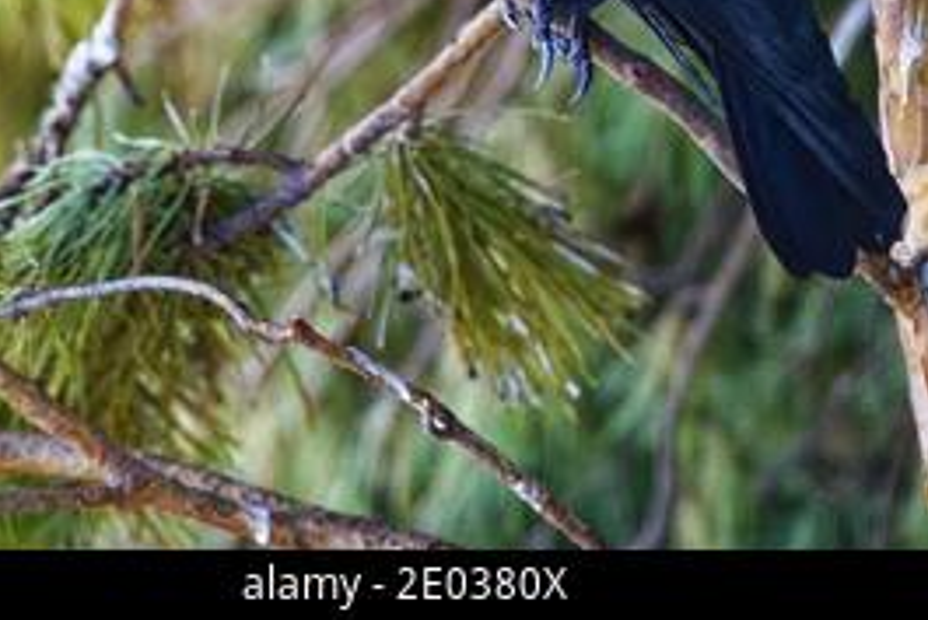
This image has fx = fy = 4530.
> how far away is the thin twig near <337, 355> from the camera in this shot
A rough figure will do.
about 1.3 m
